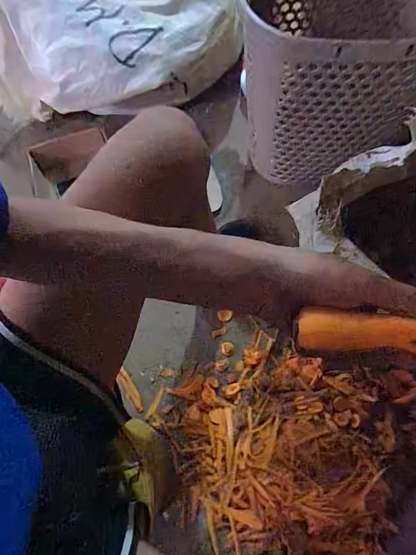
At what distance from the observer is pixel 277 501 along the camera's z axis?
59.4cm

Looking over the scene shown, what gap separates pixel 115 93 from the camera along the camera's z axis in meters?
0.888

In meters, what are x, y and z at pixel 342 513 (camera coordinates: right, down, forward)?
(0.254, 0.448, 0.569)

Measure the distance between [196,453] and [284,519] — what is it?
217 mm

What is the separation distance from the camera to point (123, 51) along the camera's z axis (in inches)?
33.26

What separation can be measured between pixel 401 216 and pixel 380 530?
59.5cm

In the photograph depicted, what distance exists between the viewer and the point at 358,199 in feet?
2.131

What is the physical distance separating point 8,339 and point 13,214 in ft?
0.433

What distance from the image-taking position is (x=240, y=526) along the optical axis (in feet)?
2.020

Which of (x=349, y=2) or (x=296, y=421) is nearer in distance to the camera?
(x=296, y=421)

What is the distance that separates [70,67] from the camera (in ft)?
2.860

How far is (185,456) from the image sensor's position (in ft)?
2.257

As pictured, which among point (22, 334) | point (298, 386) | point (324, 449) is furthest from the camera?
point (298, 386)

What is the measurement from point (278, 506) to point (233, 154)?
0.904 m

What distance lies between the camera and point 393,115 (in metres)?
0.700

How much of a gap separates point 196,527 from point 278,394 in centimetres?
31.7

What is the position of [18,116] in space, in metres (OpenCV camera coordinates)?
(-0.541, -0.450, 1.074)

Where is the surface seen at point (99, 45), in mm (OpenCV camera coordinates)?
(-241, -517, 856)

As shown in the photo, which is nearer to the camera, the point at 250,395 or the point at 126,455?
the point at 126,455

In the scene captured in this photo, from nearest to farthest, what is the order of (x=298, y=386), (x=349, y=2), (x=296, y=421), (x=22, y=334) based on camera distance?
1. (x=22, y=334)
2. (x=296, y=421)
3. (x=298, y=386)
4. (x=349, y=2)

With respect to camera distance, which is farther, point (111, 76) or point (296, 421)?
point (111, 76)

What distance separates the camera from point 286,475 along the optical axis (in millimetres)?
579

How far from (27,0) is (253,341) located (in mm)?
932
